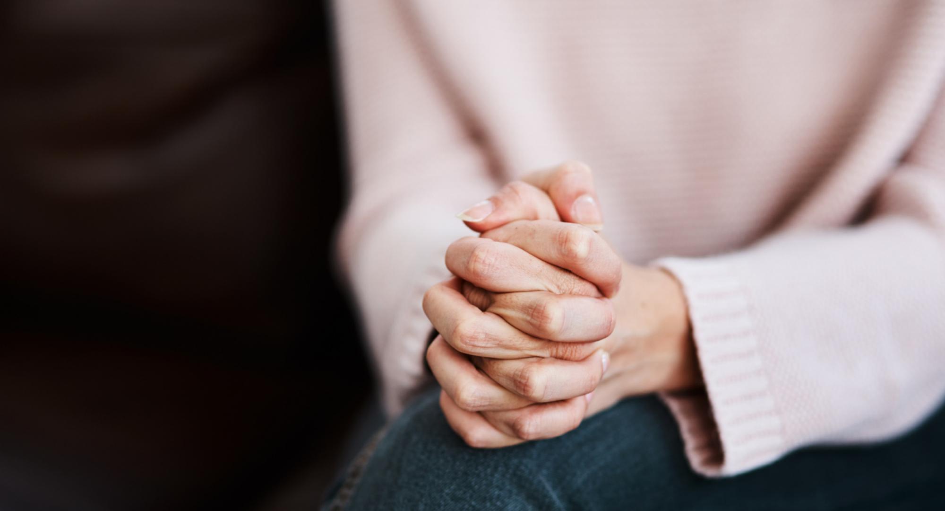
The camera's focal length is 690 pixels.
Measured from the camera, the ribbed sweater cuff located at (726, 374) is 28.6 cm away.
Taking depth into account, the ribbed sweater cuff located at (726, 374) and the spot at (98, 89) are 38.2 cm apart.
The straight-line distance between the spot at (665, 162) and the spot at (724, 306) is 14.3 cm.
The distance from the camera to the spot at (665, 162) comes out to 41.1 cm.
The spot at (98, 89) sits 40.9 cm from the camera.
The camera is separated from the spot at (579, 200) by 27.6 cm.
